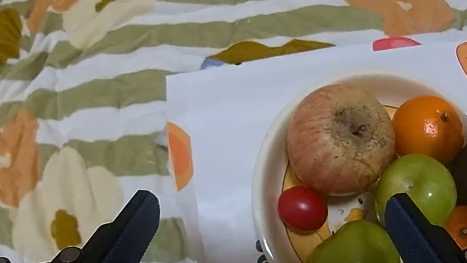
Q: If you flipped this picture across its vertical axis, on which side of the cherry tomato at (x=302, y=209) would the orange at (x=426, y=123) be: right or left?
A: Left
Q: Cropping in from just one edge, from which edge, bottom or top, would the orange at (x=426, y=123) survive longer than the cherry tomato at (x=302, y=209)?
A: Bottom
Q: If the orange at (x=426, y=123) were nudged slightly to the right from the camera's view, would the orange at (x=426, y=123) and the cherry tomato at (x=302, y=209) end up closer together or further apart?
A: Further apart
